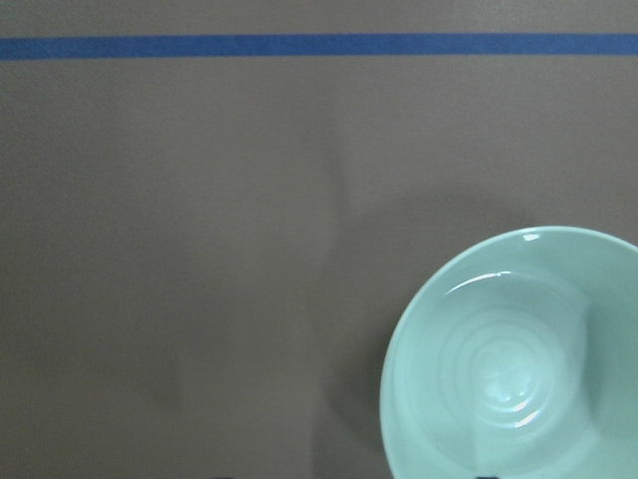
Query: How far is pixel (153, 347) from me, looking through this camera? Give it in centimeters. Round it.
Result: 20 cm
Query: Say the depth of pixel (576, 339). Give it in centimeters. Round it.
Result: 19 cm
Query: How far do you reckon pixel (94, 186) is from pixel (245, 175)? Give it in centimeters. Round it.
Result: 7 cm
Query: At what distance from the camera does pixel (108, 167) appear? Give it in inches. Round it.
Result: 8 in
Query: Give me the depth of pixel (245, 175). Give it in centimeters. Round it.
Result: 20 cm
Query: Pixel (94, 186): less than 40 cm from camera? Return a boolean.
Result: True
